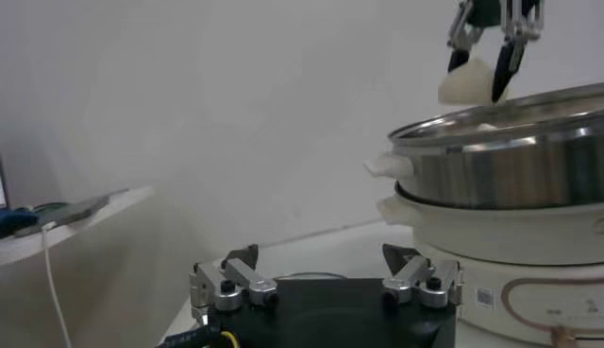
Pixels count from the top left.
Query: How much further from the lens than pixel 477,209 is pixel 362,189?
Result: 43.9 centimeters.
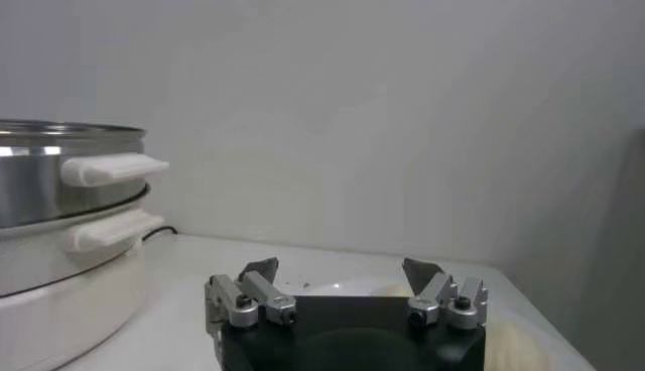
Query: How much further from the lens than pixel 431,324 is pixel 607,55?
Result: 39.7 centimeters.
